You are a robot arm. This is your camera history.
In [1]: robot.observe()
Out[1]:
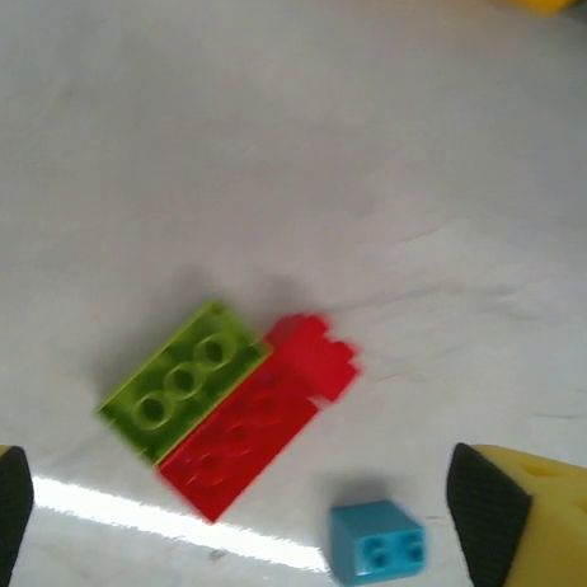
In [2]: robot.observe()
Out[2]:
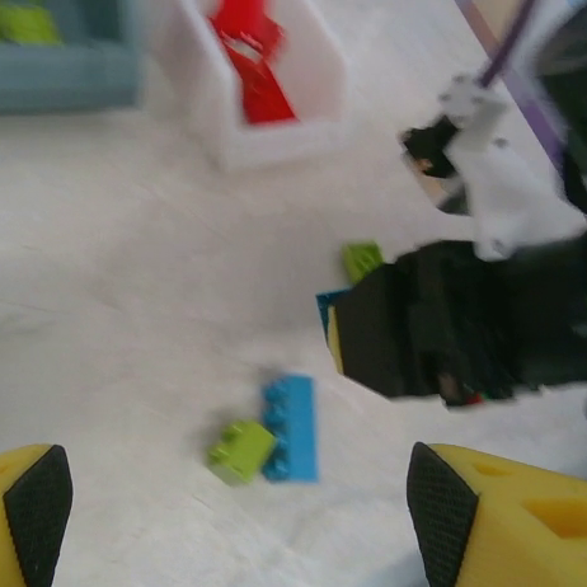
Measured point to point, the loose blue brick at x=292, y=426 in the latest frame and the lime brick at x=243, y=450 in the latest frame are 3.5 cm apart.
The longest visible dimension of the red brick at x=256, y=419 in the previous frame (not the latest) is 6.1 cm.
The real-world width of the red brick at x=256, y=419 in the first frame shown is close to 3.2 cm.
